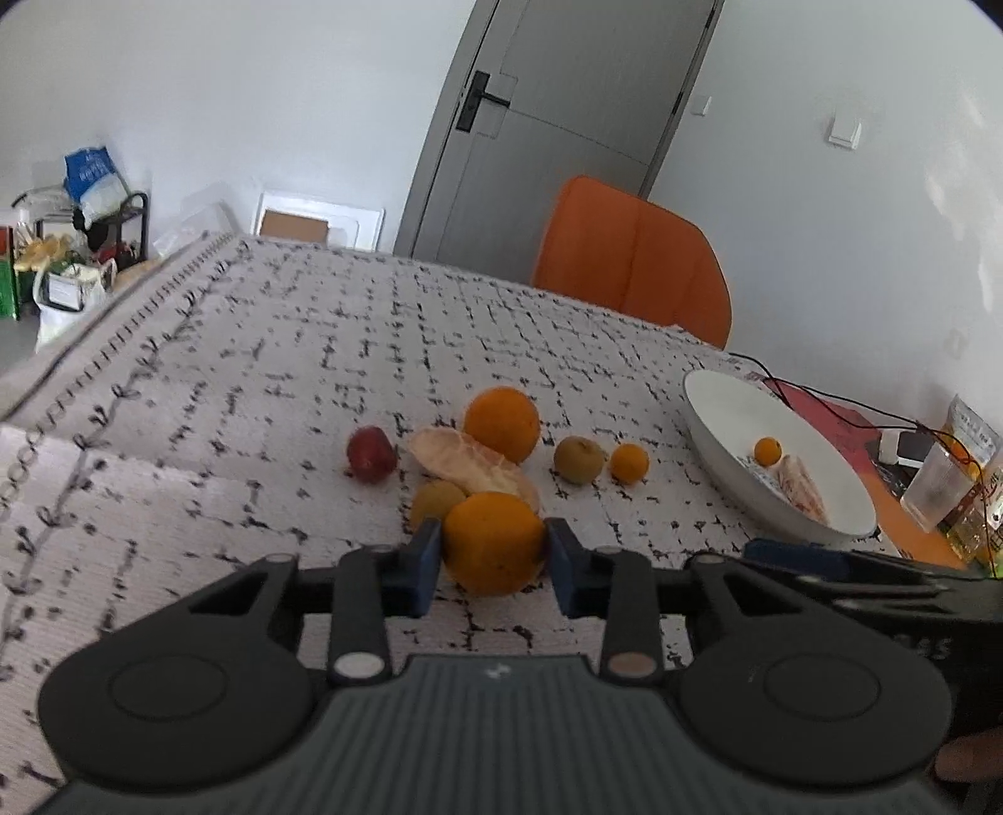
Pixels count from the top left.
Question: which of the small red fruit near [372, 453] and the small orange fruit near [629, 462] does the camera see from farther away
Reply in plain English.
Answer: Out of the small red fruit near [372, 453] and the small orange fruit near [629, 462], the one further from the camera is the small orange fruit.

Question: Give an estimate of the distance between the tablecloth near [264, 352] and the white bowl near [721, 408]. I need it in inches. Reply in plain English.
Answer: Taking depth into account, the tablecloth near [264, 352] and the white bowl near [721, 408] are 14.5 in apart.

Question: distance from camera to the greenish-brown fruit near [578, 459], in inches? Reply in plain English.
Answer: The estimated depth of the greenish-brown fruit near [578, 459] from the camera is 9.9 in.

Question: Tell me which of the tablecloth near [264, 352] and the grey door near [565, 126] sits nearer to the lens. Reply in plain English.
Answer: When the tablecloth near [264, 352] and the grey door near [565, 126] are compared by distance to the camera, the closer is the tablecloth.

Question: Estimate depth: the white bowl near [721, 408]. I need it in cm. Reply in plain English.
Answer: Looking through the camera, the white bowl near [721, 408] is about 38.4 cm away.

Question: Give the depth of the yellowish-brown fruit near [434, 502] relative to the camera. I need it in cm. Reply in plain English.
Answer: The range from the camera to the yellowish-brown fruit near [434, 502] is 18.7 cm.

